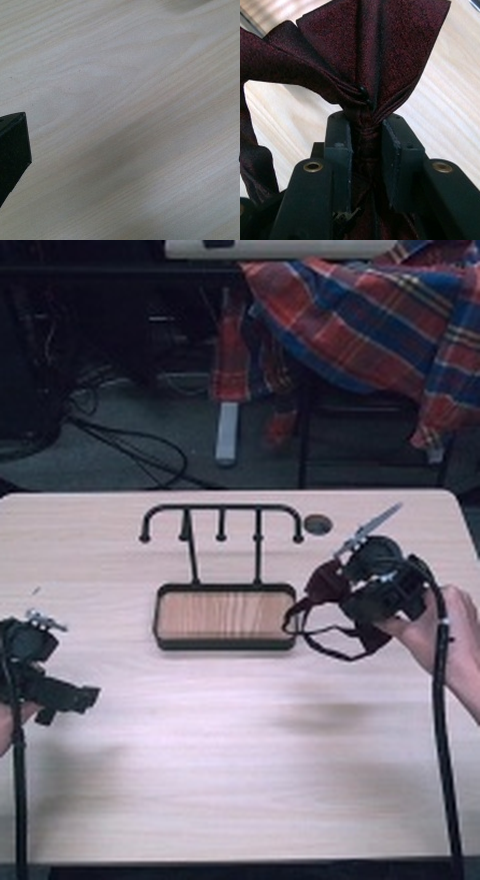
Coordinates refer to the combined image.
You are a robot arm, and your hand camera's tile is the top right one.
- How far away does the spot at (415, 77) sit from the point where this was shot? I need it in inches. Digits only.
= 3.6
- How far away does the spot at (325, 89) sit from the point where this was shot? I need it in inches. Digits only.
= 3.6
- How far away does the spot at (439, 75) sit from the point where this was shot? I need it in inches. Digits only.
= 10.6
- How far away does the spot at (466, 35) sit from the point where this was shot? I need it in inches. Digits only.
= 11.2
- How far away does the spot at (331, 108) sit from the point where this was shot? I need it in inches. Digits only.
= 9.3
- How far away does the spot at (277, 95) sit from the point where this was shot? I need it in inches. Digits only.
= 9.0
